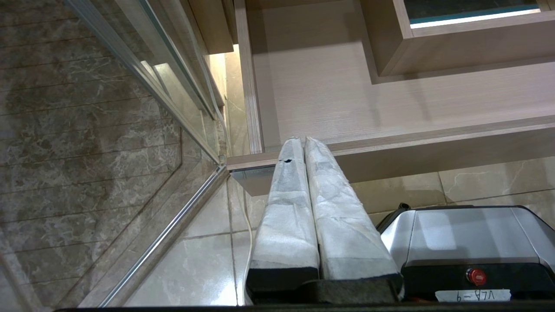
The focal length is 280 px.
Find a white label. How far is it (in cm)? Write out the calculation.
Position in the image: (445, 294)
Opposite edges: (436, 296), (511, 295)
Apparent span = sqrt((511 - 436)^2 + (296 - 295)^2) = 75 px
True span ≈ 12.9 cm
Distance = focal length * true span / apparent span = 280 * 12.9 / 75 = 48.2 cm
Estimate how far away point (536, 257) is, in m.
0.49
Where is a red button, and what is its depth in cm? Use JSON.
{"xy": [475, 275], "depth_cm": 47.3}
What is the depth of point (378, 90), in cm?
55.9
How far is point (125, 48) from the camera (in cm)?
30.8
